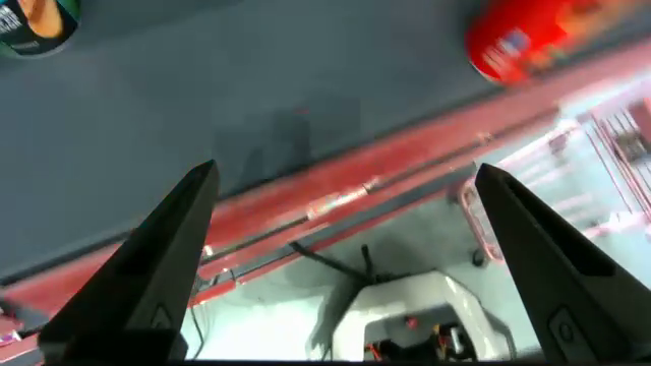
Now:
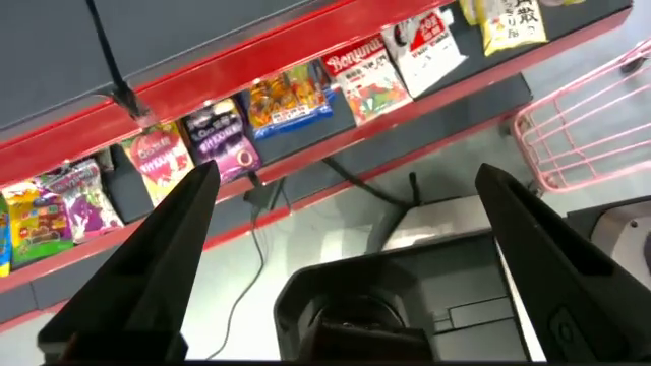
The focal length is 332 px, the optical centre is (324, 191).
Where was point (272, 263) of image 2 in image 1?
[213, 340]
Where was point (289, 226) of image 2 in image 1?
[233, 299]
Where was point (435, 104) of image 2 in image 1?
[389, 194]
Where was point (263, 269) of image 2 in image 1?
[204, 346]
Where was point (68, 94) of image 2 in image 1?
out of view
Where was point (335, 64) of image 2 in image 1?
hidden
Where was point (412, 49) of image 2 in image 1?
hidden
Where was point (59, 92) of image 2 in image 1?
out of view
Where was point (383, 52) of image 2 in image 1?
hidden
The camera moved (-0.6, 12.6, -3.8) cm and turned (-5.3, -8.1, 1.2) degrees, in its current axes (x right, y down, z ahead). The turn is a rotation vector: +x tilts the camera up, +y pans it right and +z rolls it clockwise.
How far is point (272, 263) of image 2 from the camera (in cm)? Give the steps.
Match in image 1: (213, 340)
Lens distortion: small
With the camera's turn undone = (213, 340) rotated by (5.3, 8.1, -1.2) degrees = (269, 302)
Disparity in y = 302 - 263 = 39 px
Pixels from centre = 302 - 191 = 111 px
Depth = (focal length * move down - pixels from centre * move ahead) / disparity = (332 * 12.6 - 111 * (-3.8)) / 39 = (4183.2 - (-421.8)) / 39 = 4605 / 39 = 118.1 cm
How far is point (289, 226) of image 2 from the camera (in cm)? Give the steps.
Match in image 1: (233, 299)
Lens distortion: small
With the camera's turn undone = (233, 299) rotated by (5.3, 8.1, -1.2) degrees = (285, 265)
Disparity in y = 265 - 226 = 39 px
Pixels from centre = 265 - 191 = 74 px
Depth = (focal length * move down - pixels from centre * move ahead) / disparity = (332 * 12.6 - 74 * (-3.8)) / 39 = (4183.2 - (-281.2)) / 39 = 4464.4 / 39 = 114.5 cm
